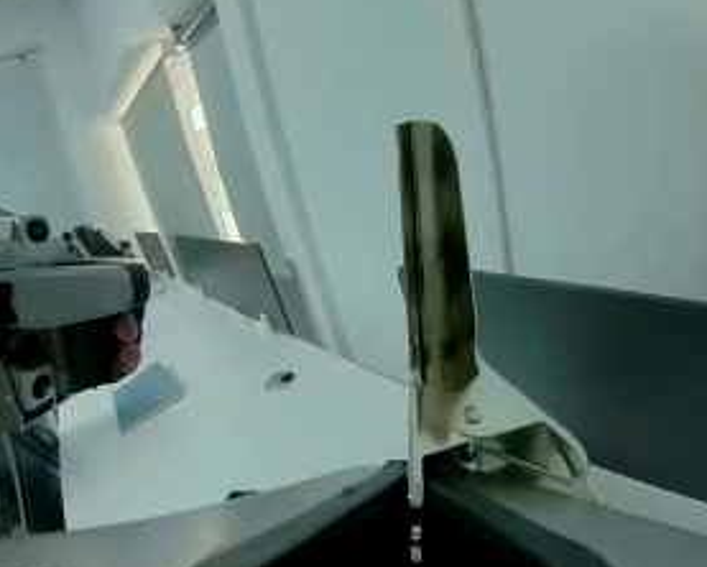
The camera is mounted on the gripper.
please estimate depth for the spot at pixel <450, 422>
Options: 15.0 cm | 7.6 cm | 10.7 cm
10.7 cm
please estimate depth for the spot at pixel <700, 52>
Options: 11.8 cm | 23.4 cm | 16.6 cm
23.4 cm
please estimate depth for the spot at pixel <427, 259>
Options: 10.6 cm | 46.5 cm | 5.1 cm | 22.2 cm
10.6 cm
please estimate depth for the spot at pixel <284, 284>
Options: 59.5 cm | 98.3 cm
98.3 cm
